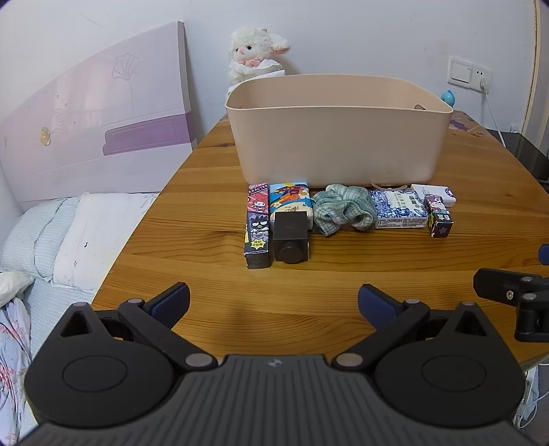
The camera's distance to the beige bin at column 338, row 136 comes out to twenty-seven centimetres.
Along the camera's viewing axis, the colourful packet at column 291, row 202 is twenty-nine centimetres out.
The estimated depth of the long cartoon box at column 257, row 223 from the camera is twenty-seven centimetres.
